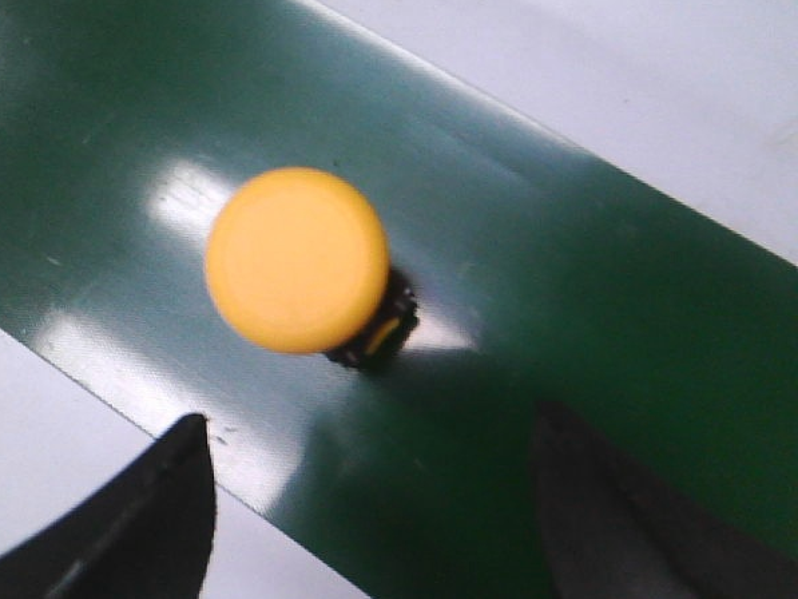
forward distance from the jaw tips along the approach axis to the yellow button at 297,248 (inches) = 1
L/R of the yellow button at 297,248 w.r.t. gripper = left
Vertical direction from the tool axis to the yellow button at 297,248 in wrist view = up
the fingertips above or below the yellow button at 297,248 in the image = below
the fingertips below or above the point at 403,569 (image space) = above
